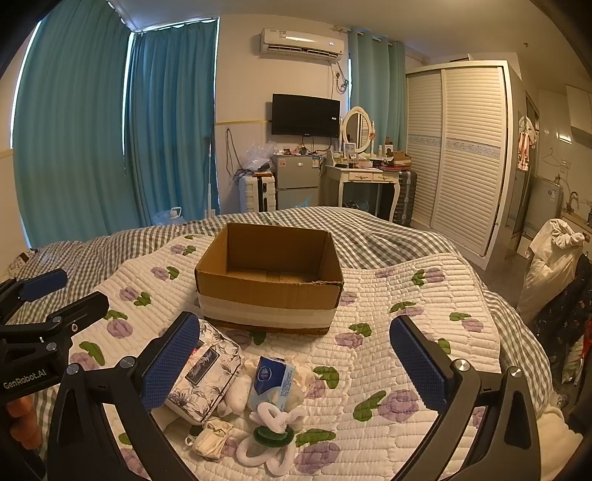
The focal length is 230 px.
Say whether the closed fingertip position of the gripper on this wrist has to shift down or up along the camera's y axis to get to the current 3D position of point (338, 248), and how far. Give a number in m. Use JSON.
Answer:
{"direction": "up", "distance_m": 0.036}

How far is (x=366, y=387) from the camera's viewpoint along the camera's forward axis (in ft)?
0.750

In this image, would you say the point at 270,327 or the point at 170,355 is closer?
the point at 170,355

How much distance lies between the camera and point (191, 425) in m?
0.192

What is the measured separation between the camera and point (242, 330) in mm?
346

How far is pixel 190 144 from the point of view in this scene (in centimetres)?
188.9

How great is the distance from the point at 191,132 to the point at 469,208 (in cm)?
279.6

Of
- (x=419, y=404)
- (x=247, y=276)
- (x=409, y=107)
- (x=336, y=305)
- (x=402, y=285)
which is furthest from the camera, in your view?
(x=409, y=107)

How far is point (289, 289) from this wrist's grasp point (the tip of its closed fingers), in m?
0.176

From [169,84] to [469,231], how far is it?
3.265m

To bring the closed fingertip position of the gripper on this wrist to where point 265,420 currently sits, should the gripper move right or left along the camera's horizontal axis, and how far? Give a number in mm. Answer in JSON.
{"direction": "left", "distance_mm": 29}

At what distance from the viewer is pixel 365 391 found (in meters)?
0.224

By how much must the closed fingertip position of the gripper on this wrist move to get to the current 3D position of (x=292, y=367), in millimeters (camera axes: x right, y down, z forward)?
(-4, 90, 89)

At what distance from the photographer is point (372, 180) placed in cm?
210.5

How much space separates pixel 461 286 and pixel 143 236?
0.764 m

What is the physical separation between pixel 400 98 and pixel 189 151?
2475 millimetres

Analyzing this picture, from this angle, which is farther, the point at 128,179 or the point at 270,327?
the point at 128,179

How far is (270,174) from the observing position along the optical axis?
185.5 cm

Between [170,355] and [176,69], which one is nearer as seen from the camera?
[170,355]

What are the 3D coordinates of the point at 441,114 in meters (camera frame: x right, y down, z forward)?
(1.558, -1.433, 1.754)

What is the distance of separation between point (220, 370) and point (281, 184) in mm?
1839

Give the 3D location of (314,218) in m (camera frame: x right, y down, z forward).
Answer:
(0.062, -0.098, 0.751)

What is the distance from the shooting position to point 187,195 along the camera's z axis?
2.065 metres

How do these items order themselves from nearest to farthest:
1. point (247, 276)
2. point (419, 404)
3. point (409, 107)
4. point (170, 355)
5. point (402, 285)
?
point (170, 355) < point (419, 404) < point (402, 285) < point (247, 276) < point (409, 107)

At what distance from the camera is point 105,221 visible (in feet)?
4.045

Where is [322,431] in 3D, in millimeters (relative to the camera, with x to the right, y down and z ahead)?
(29, 196, 185)

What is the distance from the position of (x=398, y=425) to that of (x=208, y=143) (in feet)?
7.776
